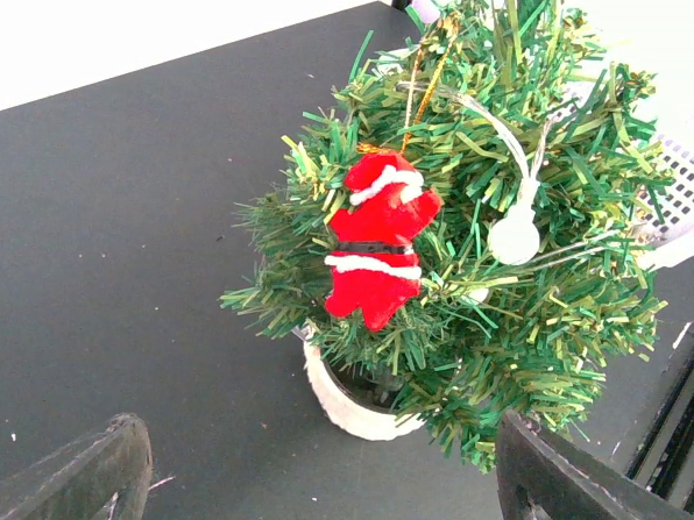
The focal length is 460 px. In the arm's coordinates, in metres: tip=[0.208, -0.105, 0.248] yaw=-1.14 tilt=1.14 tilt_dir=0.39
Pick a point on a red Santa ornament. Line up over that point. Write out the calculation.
Red Santa ornament: pixel (376, 272)
Going straight down, the gripper lands: below the picture
Offset right in the picture ≈ 0.017 m
Offset up in the picture ≈ 0.061 m
Picture right, in the arm's axes = (cos(yaw), sin(yaw)) = (cos(-1.14), sin(-1.14)) = (0.418, -0.909)
Picture up, in the arm's axes = (-sin(yaw), cos(yaw)) = (0.909, 0.418)
Move = offset right × picture right + offset up × picture up = 0.017 × (0.418, -0.909) + 0.061 × (0.909, 0.418) = (0.063, 0.010) m
Target = tip + move = (0.208, -0.105) + (0.063, 0.010) = (0.271, -0.095) m
Distance to move = √(0.063² + 0.010²) = 0.064 m
Already lined up (within 0.02 m)? 0.064 ≥ 0.02, so no
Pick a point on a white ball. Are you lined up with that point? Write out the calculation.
White ball: pixel (514, 241)
Going straight down, the gripper lands: below the picture
Offset right in the picture ≈ 0.057 m
Offset up in the picture ≈ 0.064 m
Picture right, in the arm's axes = (cos(yaw), sin(yaw)) = (cos(-1.14), sin(-1.14)) = (0.418, -0.909)
Picture up, in the arm's axes = (-sin(yaw), cos(yaw)) = (0.909, 0.418)
Move = offset right × picture right + offset up × picture up = 0.057 × (0.418, -0.909) + 0.064 × (0.909, 0.418) = (0.082, -0.025) m
Target = tip + move = (0.208, -0.105) + (0.082, -0.025) = (0.290, -0.130) m
Distance to move = √(0.082² + (-0.025)²) = 0.086 m
Lined up (within 0.02 m)? 0.086 ≥ 0.02, so no
